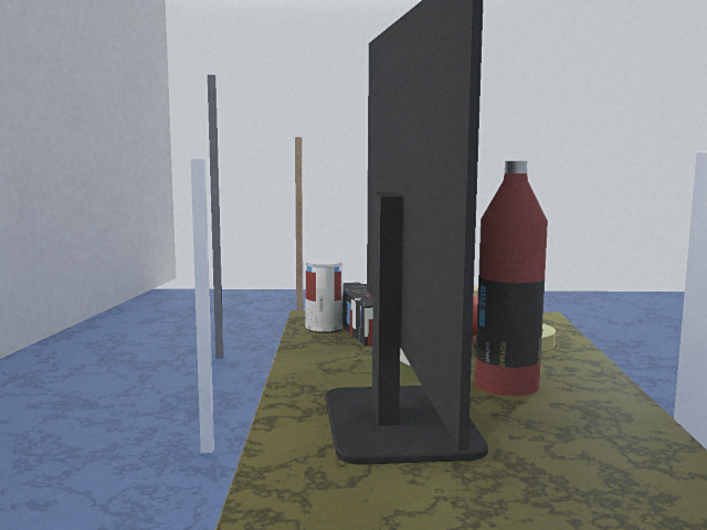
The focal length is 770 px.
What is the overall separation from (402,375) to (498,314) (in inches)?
7.07

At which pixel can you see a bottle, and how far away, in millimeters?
[510, 287], 1011 millimeters

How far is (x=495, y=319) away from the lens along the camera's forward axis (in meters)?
1.026

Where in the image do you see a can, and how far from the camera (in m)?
(324,295), 1.318 m

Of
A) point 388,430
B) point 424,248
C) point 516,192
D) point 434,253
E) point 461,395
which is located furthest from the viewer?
point 516,192

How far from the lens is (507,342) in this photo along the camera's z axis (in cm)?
102.5

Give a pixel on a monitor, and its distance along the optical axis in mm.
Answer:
(419,241), 774 mm

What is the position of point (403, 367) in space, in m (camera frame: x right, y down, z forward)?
(0.075, 0.153, 1.155)

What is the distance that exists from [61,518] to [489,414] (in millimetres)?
1951

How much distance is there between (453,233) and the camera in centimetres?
62.8

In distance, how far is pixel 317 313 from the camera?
1325mm

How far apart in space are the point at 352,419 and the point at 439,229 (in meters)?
0.336

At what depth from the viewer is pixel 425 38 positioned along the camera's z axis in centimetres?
72.6

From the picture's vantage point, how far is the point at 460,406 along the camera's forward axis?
61.5 cm

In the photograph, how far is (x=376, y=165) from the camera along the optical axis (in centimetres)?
108.4

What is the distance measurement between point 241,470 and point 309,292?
0.549 meters

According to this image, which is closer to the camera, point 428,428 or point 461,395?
point 461,395

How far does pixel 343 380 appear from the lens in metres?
1.093

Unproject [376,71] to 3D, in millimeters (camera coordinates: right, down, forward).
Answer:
(31, -269, 1069)

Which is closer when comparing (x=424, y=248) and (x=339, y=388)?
(x=424, y=248)
